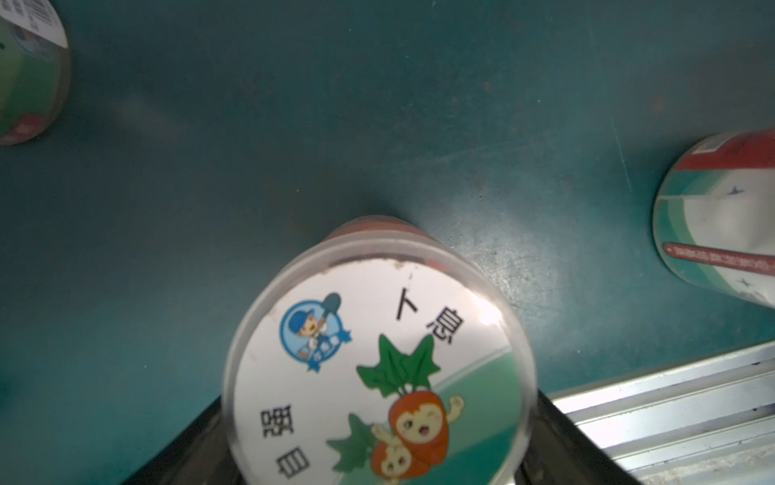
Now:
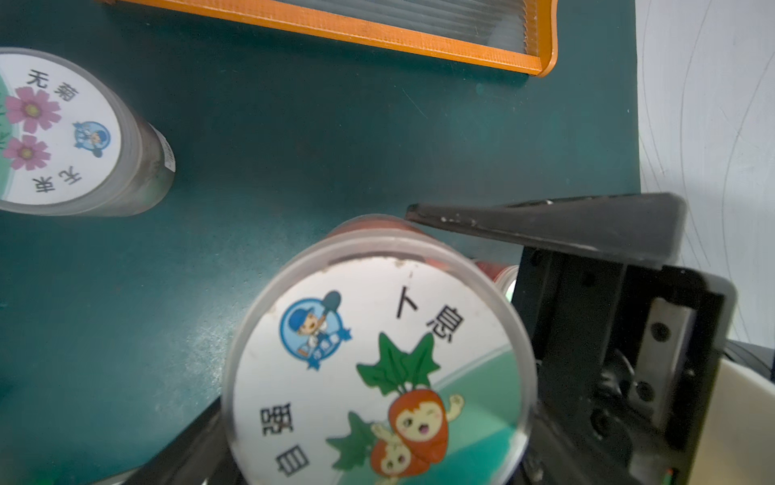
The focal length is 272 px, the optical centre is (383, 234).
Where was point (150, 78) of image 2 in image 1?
out of view
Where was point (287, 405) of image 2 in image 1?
moved
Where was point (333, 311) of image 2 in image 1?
moved
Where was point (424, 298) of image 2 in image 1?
moved
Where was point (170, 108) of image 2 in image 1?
out of view
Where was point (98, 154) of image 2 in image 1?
out of view
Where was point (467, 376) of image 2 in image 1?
moved
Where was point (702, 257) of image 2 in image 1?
out of view
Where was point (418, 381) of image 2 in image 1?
moved
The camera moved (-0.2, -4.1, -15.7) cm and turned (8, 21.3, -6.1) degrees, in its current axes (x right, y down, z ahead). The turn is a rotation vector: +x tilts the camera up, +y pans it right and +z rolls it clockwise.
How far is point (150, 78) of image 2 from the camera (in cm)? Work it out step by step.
Match in image 1: out of view, so can't triangulate
Estimated depth ≈ 23.2 cm
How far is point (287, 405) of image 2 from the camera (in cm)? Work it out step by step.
Match in image 1: it moved, so can't triangulate
Estimated depth ≈ 6.4 cm
